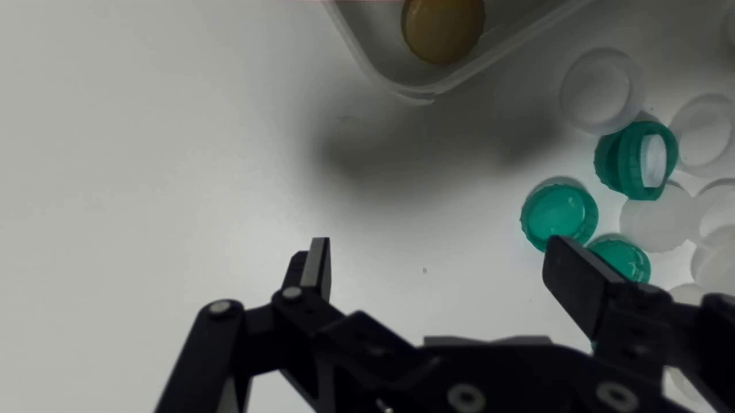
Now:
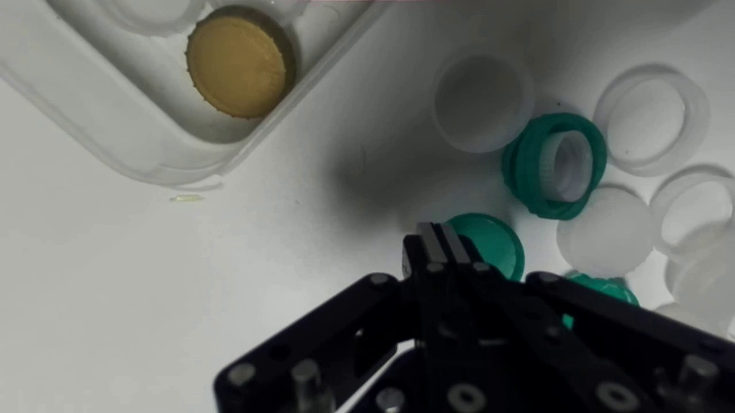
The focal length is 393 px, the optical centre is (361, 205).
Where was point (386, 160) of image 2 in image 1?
[515, 124]
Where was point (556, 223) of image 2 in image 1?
[624, 203]
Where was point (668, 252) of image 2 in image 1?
[699, 242]
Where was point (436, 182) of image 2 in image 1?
[547, 150]
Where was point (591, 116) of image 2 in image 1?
[669, 123]
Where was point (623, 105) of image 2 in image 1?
[692, 121]
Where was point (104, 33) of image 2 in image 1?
out of view
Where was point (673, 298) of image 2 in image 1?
[693, 279]
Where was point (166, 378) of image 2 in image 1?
[275, 276]
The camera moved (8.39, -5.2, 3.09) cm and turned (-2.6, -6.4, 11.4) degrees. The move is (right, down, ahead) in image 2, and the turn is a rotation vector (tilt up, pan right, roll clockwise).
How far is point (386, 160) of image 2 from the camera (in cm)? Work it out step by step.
Same point in image 1: (515, 124)
Lens distortion: small
With the camera's turn undone = (515, 124) rotated by (2.6, 6.4, -11.4) degrees = (548, 65)
Parallax in x = 548 - 386 = 162 px
Pixels from centre = 548 - 361 = 187 px
Depth = (focal length * move right - pixels from centre * move ahead) / parallax = (393 * 8.39 - 187 * 3.09) / 162 = (3297.27 - 577.83) / 162 = 2719.44 / 162 = 16.8 cm
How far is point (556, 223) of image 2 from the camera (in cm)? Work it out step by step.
Same point in image 1: (624, 203)
Lens distortion: small
With the camera's turn undone = (624, 203) rotated by (2.6, 6.4, -11.4) degrees = (686, 123)
Parallax in x = 686 - 556 = 130 px
Pixels from centre = 686 - 361 = 325 px
Depth = (focal length * move right - pixels from centre * move ahead) / parallax = (393 * 8.39 - 325 * 3.09) / 130 = (3297.27 - 1004.25) / 130 = 2293.02 / 130 = 17.6 cm
